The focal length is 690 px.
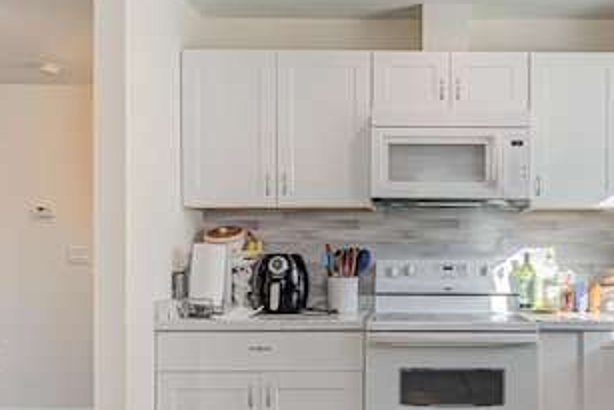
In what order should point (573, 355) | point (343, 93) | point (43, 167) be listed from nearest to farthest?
1. point (573, 355)
2. point (343, 93)
3. point (43, 167)

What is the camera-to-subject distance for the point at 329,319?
10.1 ft

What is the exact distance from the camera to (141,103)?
10.2 feet

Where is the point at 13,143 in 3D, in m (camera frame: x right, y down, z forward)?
(-2.03, -0.42, 5.41)

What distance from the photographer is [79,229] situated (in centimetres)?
528

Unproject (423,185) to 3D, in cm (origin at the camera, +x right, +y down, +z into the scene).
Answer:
(55, -9, 324)

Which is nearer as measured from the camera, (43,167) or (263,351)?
(263,351)

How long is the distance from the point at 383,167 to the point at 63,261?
2.93m

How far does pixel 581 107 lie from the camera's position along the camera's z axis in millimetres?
3257

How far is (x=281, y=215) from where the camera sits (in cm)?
377

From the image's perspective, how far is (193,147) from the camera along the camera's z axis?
3.54m

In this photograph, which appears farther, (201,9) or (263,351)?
(201,9)

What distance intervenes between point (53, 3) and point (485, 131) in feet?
7.30

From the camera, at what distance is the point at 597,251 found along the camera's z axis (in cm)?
344

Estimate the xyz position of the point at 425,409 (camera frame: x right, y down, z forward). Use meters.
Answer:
(0.50, 0.88, 2.87)

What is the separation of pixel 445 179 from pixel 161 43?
4.68ft

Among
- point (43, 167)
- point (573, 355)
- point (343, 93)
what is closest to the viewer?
point (573, 355)

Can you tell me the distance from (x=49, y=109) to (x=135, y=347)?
295 cm

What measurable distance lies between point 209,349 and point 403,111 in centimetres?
141

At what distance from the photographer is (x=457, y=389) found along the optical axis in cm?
286

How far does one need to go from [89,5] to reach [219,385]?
2030mm

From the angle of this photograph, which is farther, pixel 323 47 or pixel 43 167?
pixel 43 167

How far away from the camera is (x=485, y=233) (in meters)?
3.55
